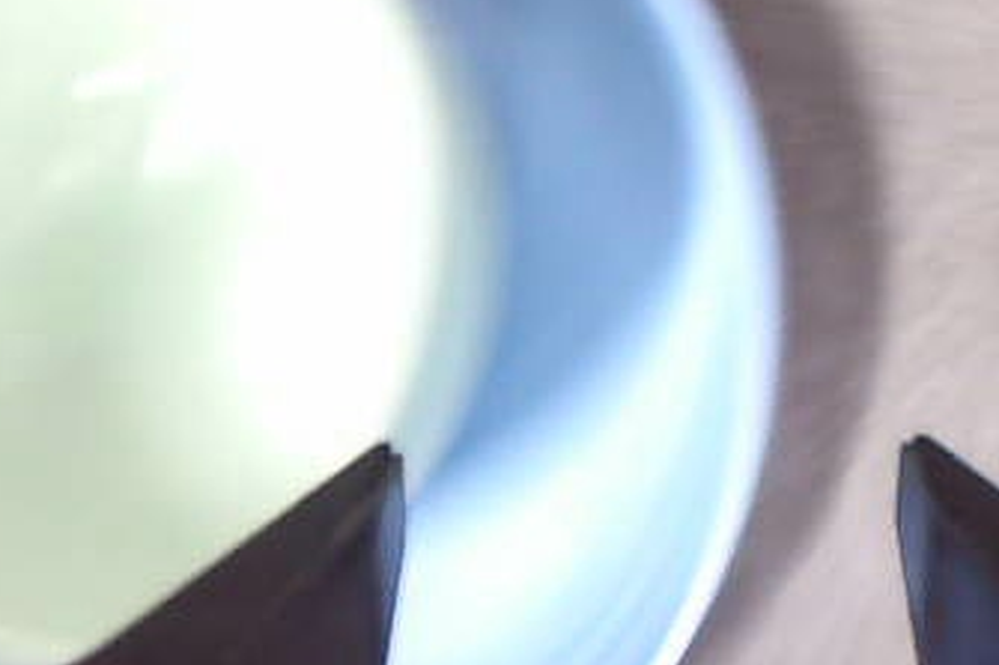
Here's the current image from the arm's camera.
To center on the blue plate @ (x=577, y=523), the arm must translate left.
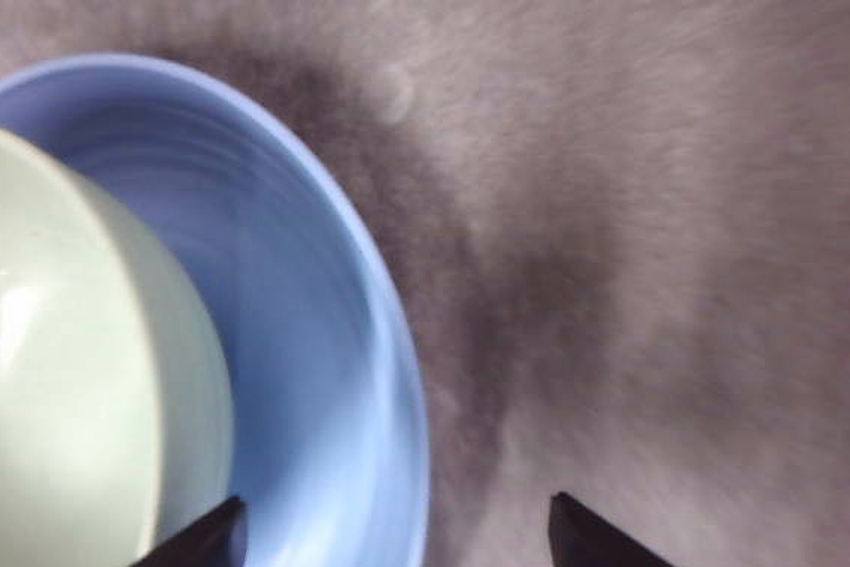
To center on the blue plate @ (x=279, y=254), the arm must translate left.
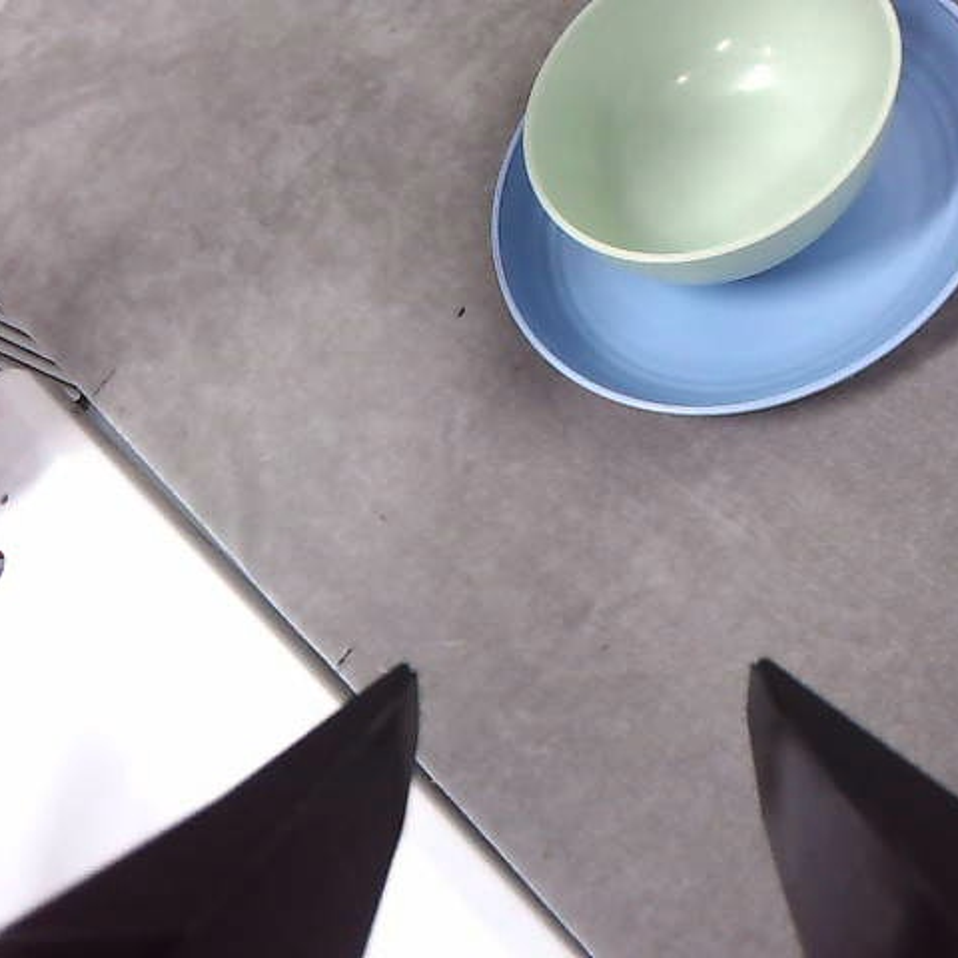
To center on the blue plate @ (x=765, y=340), the arm must translate right.
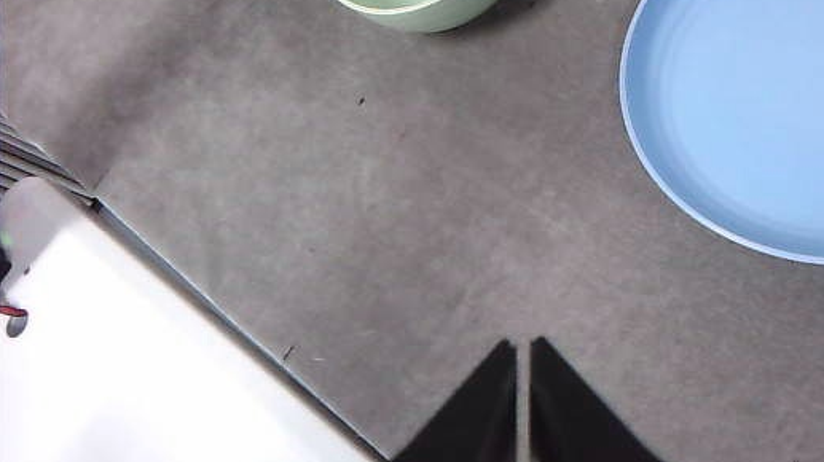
To center on the blue plate @ (x=820, y=61), the arm must translate right.
